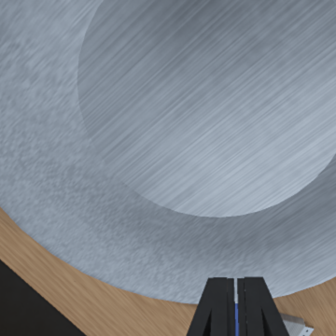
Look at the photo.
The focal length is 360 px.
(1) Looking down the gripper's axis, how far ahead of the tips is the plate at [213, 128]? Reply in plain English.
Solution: Counting only the direction the gripper points, the plate at [213, 128] is ahead of the jaw tips by 115 mm.
